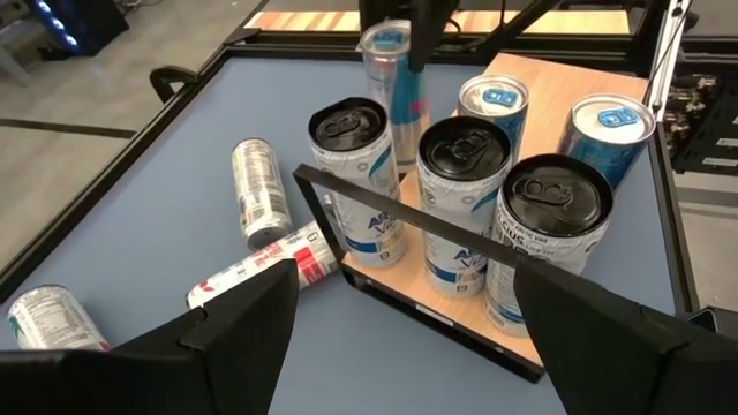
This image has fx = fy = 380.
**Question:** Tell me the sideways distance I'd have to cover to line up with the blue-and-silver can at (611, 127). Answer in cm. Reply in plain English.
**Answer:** Relative to the jaws, the side-to-side position of the blue-and-silver can at (611, 127) is 14.3 cm to the right.

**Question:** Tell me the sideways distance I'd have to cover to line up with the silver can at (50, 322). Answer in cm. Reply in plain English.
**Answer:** Relative to the jaws, the side-to-side position of the silver can at (50, 322) is 32.3 cm to the left.

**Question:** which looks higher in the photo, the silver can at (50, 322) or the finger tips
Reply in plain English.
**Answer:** In the photo, the finger tips appear higher than the silver can at (50, 322).

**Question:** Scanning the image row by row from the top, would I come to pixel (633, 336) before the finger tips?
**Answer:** No.

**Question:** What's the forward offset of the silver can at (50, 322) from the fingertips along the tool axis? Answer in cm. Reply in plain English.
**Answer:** To be level with the silver can at (50, 322), the gripper must still advance 20.1 cm.

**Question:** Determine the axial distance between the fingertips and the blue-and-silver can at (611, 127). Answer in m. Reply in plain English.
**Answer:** Along the gripper's pointing direction, the blue-and-silver can at (611, 127) lies ahead of the fingertips by 0.146 m.

